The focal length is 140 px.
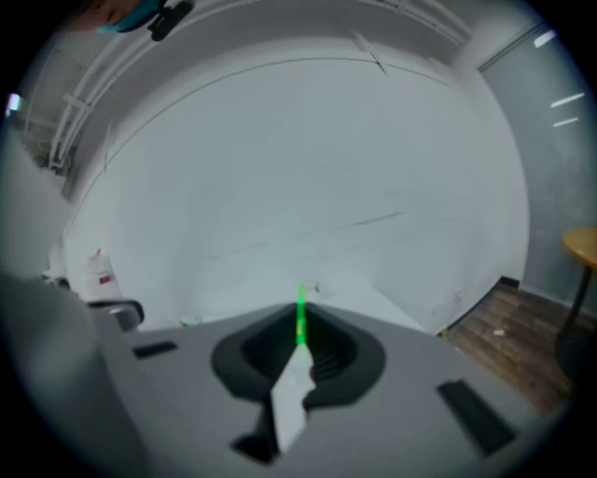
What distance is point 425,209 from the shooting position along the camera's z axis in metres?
0.616

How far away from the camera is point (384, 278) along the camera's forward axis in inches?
25.59

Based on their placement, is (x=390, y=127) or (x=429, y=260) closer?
(x=390, y=127)

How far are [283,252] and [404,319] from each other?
1.782 ft

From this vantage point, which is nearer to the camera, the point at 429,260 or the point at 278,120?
the point at 278,120

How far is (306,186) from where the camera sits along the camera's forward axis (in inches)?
24.06

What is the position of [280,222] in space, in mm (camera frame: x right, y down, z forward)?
(-89, -58, 625)

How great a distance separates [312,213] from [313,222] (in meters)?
0.042

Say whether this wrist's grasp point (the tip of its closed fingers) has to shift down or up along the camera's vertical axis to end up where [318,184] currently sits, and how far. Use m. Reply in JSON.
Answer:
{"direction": "up", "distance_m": 0.284}

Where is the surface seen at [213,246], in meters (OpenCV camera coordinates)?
(-0.432, 0.056, 0.633)

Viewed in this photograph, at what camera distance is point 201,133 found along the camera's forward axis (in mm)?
576

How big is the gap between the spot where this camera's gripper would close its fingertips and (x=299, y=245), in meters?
0.528

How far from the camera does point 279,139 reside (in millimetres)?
589

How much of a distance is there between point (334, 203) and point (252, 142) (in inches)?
19.48

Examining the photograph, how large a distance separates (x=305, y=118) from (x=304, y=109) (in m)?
0.057

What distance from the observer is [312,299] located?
582 millimetres

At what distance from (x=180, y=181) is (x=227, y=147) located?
0.322 meters

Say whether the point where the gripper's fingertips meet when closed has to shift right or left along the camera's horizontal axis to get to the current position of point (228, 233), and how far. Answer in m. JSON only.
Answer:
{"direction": "left", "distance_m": 0.337}

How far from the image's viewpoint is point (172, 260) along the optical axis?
64.0 cm

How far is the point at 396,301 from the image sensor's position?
0.659 m

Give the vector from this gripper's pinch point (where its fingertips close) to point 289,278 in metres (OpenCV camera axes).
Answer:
(-0.042, 0.151, 0.541)

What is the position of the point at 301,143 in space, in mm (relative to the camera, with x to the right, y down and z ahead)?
(8, -434, 592)

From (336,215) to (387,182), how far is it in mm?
318

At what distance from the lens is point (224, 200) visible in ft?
2.013
